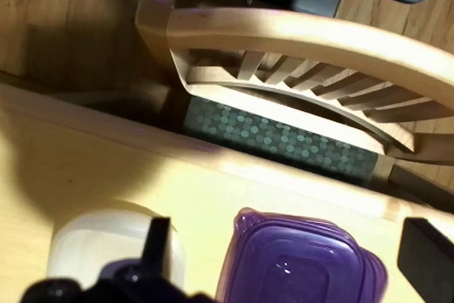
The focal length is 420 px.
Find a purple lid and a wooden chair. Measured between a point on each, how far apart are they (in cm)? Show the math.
Purple lid: pixel (294, 259), depth ≈ 51.1 cm
Wooden chair: pixel (352, 52), depth ≈ 38.5 cm
Difference across the image ≈ 21.2 cm
Depth difference = 51.1 − 38.5 = 12.6 cm
Total distance = √(difference across the image² + depth difference²) = √(21.2² + 12.6²) = 24.7 cm
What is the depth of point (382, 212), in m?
0.527
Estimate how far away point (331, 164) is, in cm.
81.7
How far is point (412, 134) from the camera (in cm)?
72.1
